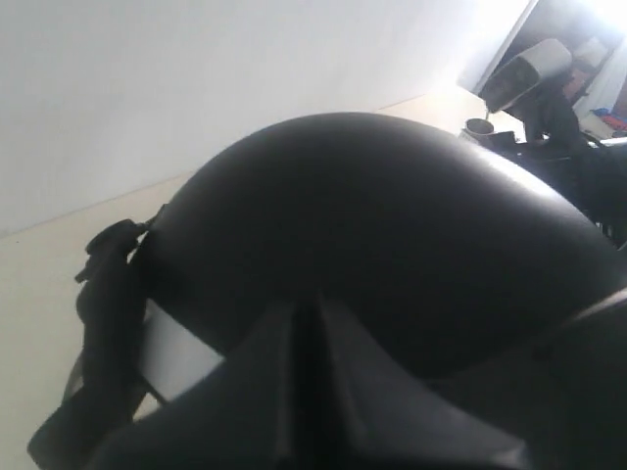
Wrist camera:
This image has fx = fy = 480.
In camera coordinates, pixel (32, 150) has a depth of 490mm.
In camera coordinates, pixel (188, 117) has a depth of 622mm.
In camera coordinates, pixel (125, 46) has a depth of 487mm.
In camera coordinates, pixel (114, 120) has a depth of 538mm.
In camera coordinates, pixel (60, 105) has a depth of 476mm.
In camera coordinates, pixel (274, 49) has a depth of 669mm.
